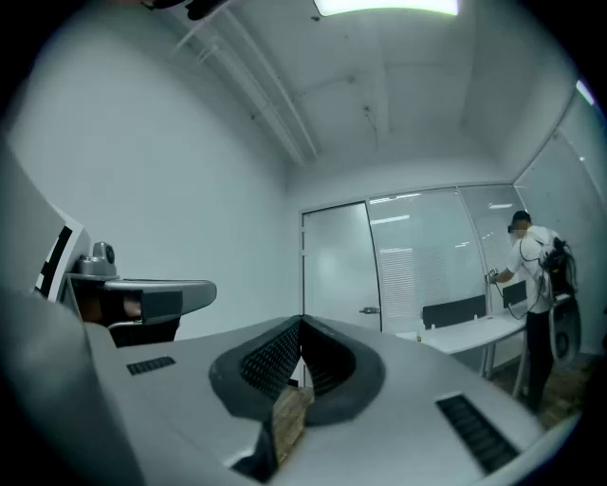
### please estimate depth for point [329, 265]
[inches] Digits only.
68.1

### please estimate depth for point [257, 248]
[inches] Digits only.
58.7

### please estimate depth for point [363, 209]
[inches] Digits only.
68.2

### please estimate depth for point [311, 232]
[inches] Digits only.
76.8

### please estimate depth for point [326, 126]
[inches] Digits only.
74.8

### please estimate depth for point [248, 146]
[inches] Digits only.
60.8

